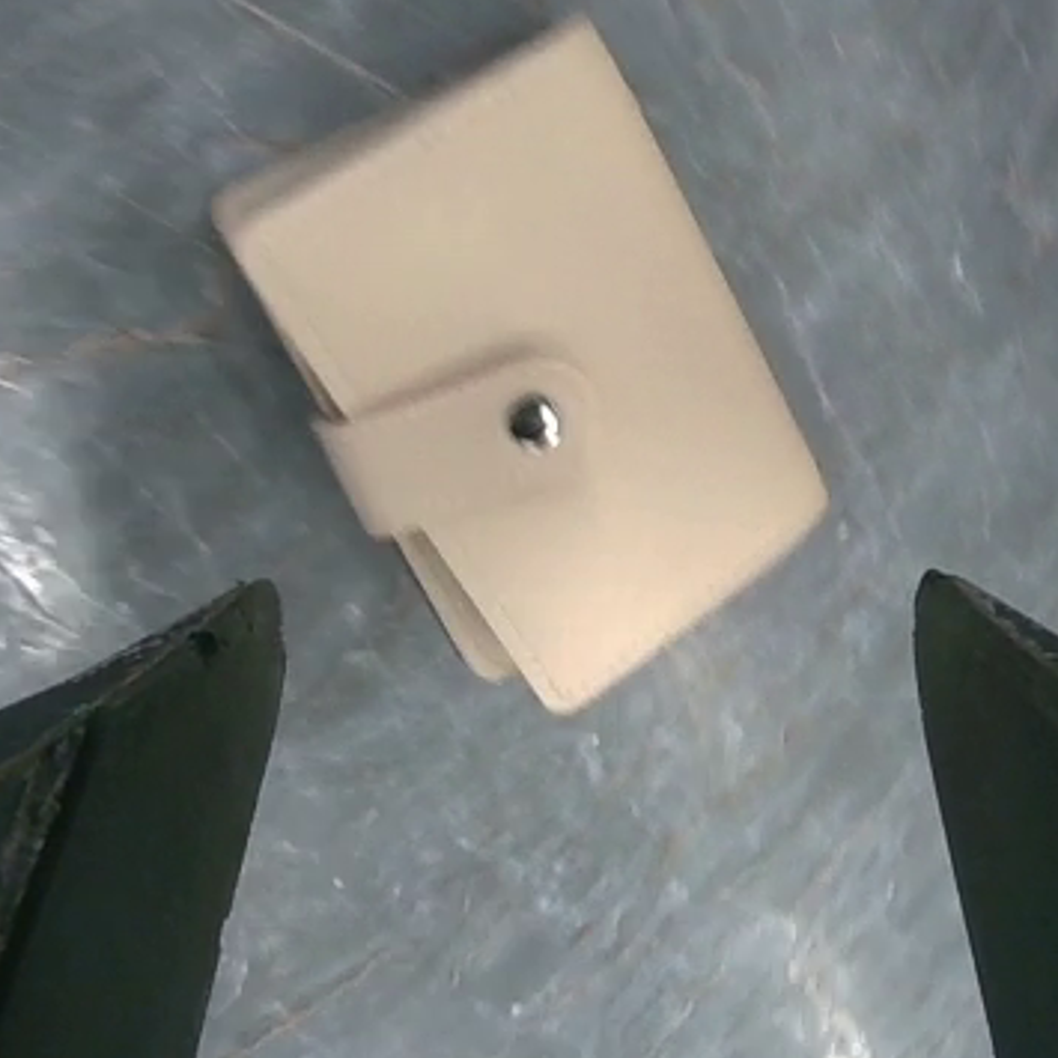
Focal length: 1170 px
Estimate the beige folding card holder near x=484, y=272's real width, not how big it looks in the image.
That'd be about 7.8 cm.
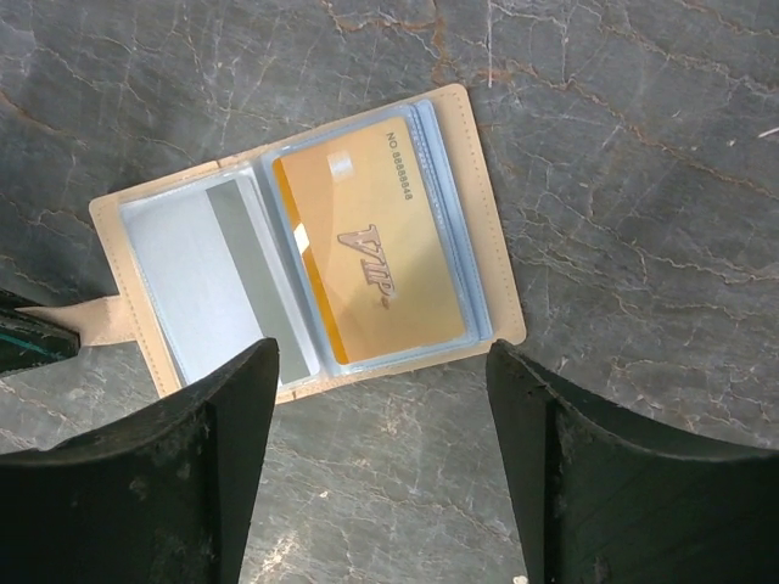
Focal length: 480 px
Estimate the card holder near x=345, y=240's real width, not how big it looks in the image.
That'd be about 10.4 cm.
